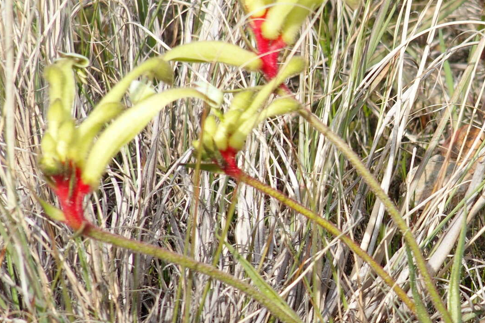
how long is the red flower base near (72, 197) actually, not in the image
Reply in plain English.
27 mm.
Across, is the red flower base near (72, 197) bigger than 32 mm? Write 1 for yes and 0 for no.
0
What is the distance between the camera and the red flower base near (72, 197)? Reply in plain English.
Maybe 535 mm.
